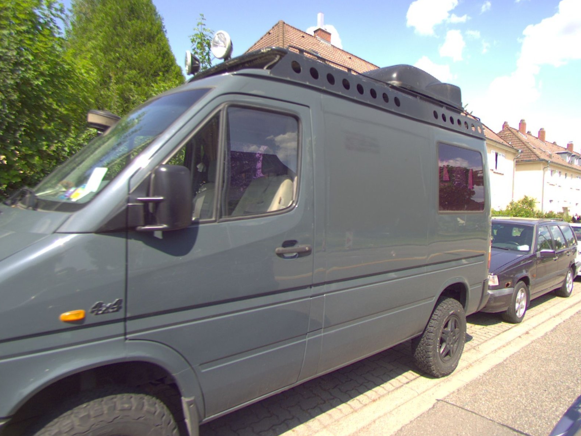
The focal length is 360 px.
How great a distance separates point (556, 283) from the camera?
605 centimetres

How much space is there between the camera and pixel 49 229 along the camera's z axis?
4.99 ft

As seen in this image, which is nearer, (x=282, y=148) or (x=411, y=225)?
(x=282, y=148)

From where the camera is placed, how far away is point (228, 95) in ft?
6.16

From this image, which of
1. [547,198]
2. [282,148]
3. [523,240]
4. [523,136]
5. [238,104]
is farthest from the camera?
[523,136]

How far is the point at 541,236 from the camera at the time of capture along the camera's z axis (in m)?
6.34

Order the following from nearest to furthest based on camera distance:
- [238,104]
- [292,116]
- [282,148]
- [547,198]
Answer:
[238,104], [292,116], [282,148], [547,198]

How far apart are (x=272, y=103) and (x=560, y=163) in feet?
140

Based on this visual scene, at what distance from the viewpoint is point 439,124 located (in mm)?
3170

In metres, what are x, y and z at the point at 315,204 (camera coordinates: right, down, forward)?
(0.15, -0.08, 2.18)

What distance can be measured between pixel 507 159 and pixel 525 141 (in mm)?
11249

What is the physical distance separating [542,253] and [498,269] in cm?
134

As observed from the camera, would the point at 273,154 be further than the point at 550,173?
No

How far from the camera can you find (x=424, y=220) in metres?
3.01

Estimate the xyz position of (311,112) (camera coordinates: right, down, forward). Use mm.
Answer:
(131, -617, 2194)

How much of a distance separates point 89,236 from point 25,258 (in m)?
0.22

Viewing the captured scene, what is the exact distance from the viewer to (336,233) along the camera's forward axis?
7.59 ft

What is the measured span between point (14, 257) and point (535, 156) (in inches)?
1604

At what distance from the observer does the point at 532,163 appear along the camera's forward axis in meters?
33.8

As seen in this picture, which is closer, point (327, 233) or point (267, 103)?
point (267, 103)

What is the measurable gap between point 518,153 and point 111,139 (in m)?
32.6

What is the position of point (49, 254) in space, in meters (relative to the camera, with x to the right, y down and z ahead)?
(-0.92, 0.13, 1.42)

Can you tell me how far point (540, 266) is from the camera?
5.47 metres
